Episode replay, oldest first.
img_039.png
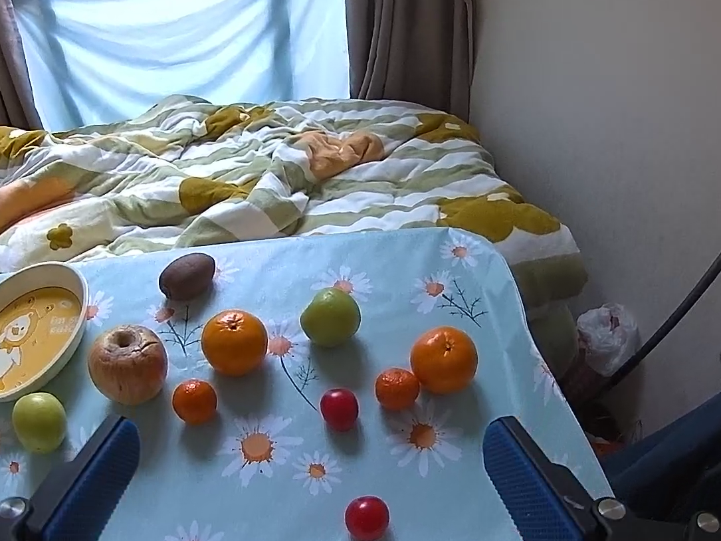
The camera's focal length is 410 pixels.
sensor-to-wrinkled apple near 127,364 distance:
0.306 metres.
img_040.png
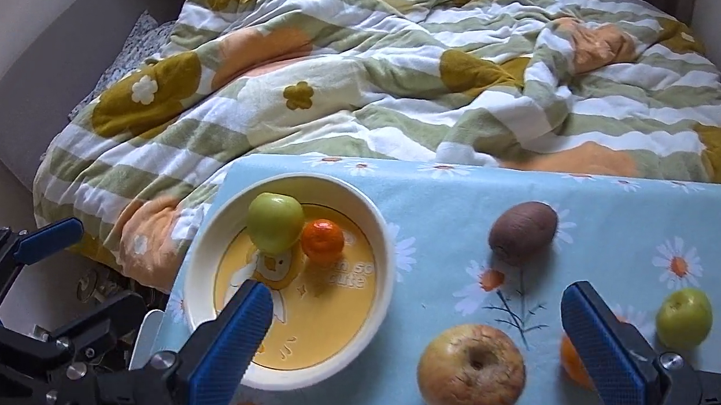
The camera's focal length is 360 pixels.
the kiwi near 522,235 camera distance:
0.276 metres.
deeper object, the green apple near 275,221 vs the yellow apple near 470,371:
The green apple.
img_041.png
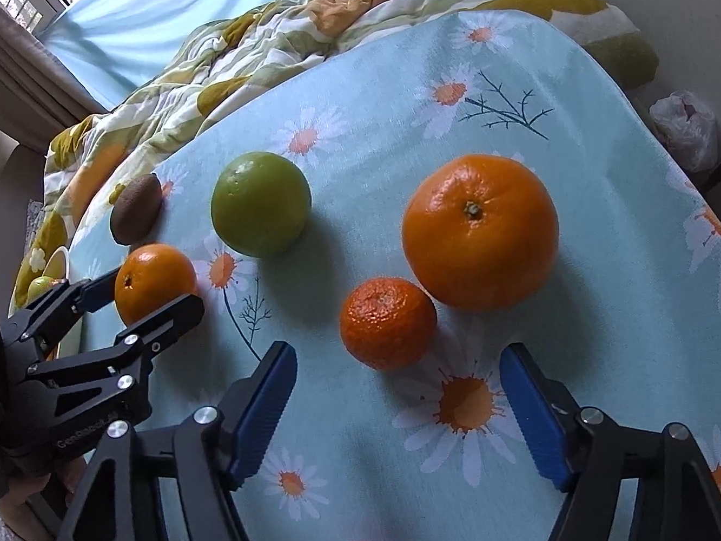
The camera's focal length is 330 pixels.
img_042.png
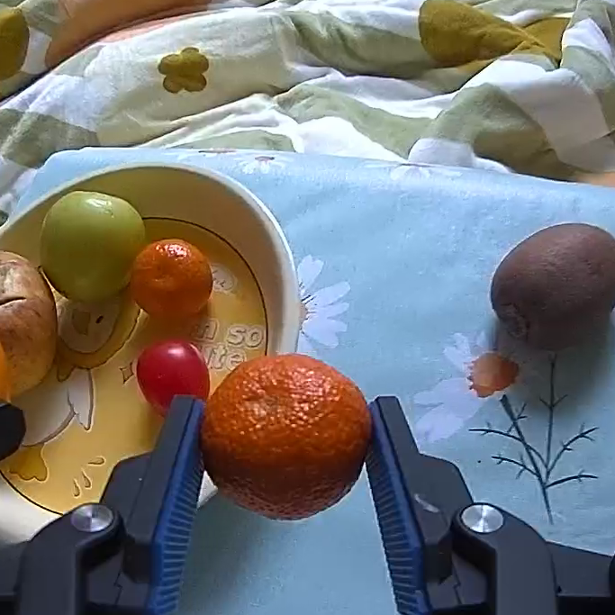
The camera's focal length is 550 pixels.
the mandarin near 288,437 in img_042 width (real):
0.035 metres.
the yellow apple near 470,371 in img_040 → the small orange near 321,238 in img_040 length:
0.159 metres.
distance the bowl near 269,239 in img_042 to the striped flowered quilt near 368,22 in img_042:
0.496 metres.
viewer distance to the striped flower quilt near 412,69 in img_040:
0.703 metres.
